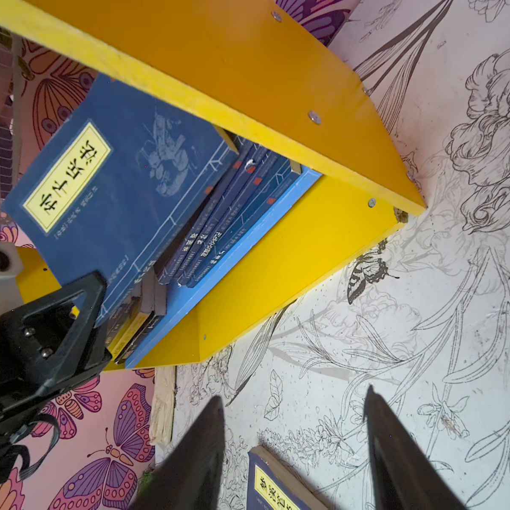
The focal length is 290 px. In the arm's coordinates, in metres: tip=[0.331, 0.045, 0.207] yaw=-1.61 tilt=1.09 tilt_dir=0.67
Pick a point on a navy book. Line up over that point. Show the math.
Navy book: at (112, 188)
Going straight down, the gripper lands at: (496, 367)
Error right in the picture ≈ -0.166 m
Error up in the picture ≈ 0.127 m
Picture right, in the arm's axes = (cos(yaw), sin(yaw)) = (cos(-1.61), sin(-1.61)) = (-0.039, -0.999)
Picture up, in the arm's axes = (-sin(yaw), cos(yaw)) = (0.999, -0.039)
Move = error right · picture right + error up · picture up = -0.166 · (-0.039, -0.999) + 0.127 · (0.999, -0.039) = (0.133, 0.161) m
Target = tip + move = (0.331, 0.045) + (0.133, 0.161) = (0.464, 0.206) m
Length of the move = √(0.133² + 0.161²) = 0.209 m
Lined up before moving (within 0.02 m)? 0.209 ≥ 0.02, so no
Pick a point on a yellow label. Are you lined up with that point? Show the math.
Yellow label: at (47, 204)
Going straight down, the gripper lands at: (496, 367)
Error right in the picture ≈ -0.226 m
Error up in the picture ≈ 0.123 m
Picture right, in the arm's axes = (cos(yaw), sin(yaw)) = (cos(-1.61), sin(-1.61)) = (-0.039, -0.999)
Picture up, in the arm's axes = (-sin(yaw), cos(yaw)) = (0.999, -0.039)
Move = error right · picture right + error up · picture up = -0.226 · (-0.039, -0.999) + 0.123 · (0.999, -0.039) = (0.132, 0.221) m
Target = tip + move = (0.331, 0.045) + (0.132, 0.221) = (0.463, 0.266) m
Length of the move = √(0.132² + 0.221²) = 0.257 m
Lined up (within 0.02 m)? 0.257 ≥ 0.02, so no
